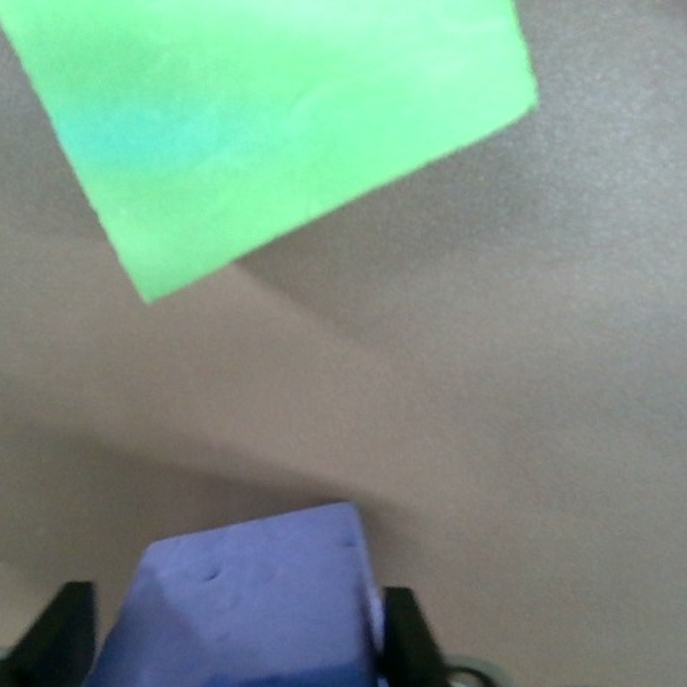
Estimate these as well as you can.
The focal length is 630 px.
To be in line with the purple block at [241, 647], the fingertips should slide 3 millimeters right.
